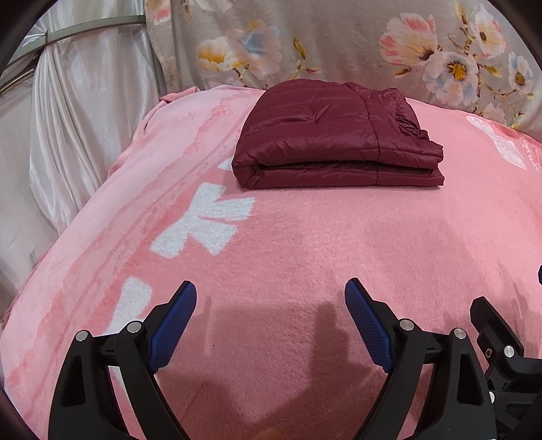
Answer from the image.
What's the depth to the surface at 307,294 in centimeters? Somewhere near 13.8 centimetres.
depth check: the surface at 100,248 beyond the surface at 128,283? Yes.
Which of the surface at 394,138 and the surface at 434,326 is the camera farther from? The surface at 394,138 is the farther one.
Estimate depth: the surface at 382,232. Report lengths in centimeters. It's roughly 16.6 centimetres from the lens.
